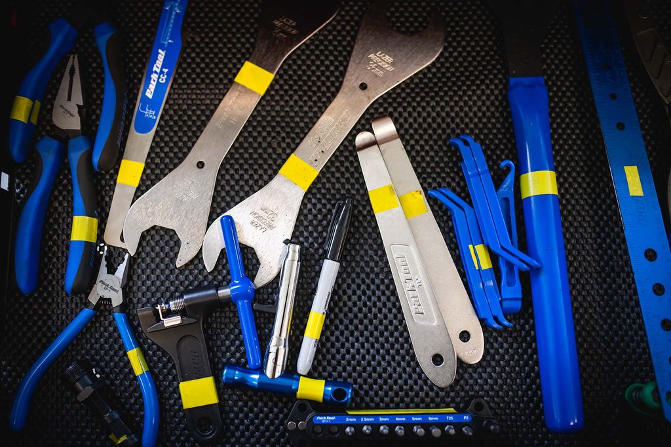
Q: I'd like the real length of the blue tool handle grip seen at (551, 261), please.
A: 0.264 meters
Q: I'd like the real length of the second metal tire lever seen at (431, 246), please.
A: 0.204 meters
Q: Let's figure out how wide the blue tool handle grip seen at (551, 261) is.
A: 0.025 meters
